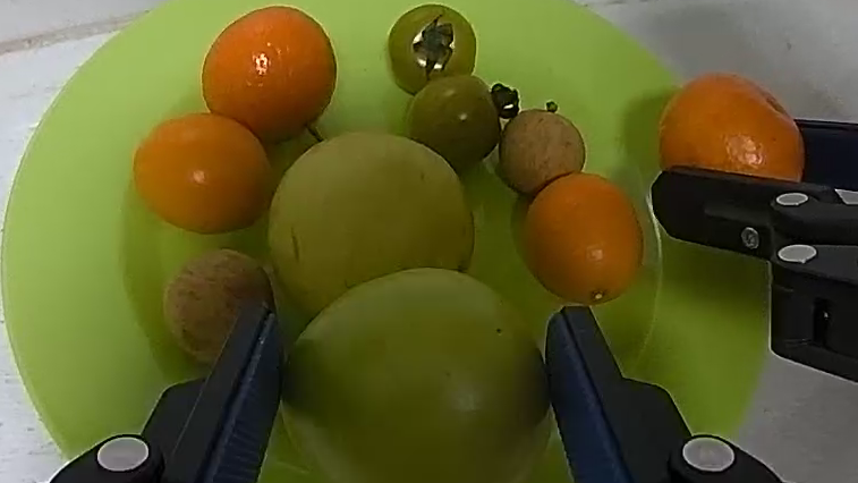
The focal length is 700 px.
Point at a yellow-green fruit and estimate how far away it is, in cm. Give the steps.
Pixel: (372, 232)
Edge pixels: (268, 245), (461, 182)
Apparent size = √((461 − 268)² + (245 − 182)²) = 203 px
Physical size ≈ 4.7 cm
Depth = focal length × physical size / apparent size = 700 × 4.7 / 203 = 16.2 cm
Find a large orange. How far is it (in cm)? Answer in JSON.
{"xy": [729, 130], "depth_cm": 16.4}
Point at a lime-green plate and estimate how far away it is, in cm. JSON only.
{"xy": [60, 238], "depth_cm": 17.1}
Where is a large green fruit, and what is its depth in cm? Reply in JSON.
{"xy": [423, 397], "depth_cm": 10.0}
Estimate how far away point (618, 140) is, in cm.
22.3
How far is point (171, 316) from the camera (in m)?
0.15
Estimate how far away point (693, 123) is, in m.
0.17
